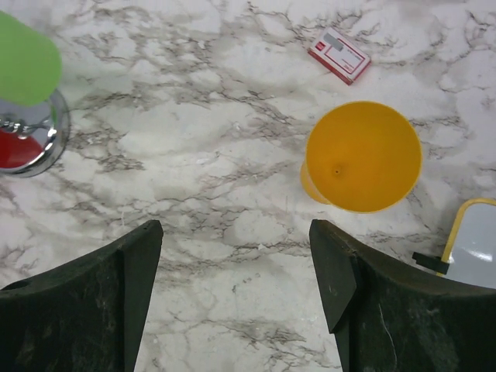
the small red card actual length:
6.8 cm
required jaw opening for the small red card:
4.1 cm
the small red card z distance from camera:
37.4 cm
